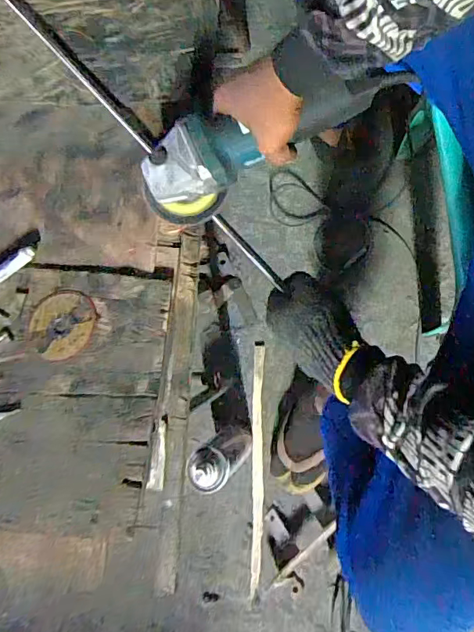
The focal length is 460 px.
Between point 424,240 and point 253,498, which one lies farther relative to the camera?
point 253,498

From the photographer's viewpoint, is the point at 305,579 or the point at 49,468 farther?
the point at 305,579

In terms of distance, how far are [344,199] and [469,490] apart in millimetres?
628

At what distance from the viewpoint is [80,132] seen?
55.5cm

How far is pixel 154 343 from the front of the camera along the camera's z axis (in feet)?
1.692

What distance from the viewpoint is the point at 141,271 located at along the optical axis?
52.8cm

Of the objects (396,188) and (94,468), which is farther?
(396,188)

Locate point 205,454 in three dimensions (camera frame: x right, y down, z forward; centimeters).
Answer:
(-3.6, 18.8, 76.1)

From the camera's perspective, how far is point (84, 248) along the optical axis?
545 mm

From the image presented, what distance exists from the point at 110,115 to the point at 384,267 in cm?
54.8

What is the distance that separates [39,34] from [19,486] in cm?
50.5

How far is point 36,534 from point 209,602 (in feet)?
1.646

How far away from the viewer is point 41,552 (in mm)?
496

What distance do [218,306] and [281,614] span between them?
0.508m

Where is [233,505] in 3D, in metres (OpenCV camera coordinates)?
(0.008, 0.313, 0.923)

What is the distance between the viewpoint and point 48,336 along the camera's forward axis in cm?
53.5

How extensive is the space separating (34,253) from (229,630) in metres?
0.697

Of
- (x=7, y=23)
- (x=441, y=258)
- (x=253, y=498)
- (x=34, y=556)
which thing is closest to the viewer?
(x=34, y=556)

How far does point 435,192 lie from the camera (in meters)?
0.795

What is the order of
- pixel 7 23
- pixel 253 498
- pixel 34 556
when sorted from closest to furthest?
pixel 34 556 → pixel 7 23 → pixel 253 498

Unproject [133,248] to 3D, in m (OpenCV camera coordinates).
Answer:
(-0.110, -0.083, 0.534)

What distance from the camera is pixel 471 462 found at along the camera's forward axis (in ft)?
1.101

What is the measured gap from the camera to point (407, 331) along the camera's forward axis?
83.1 centimetres
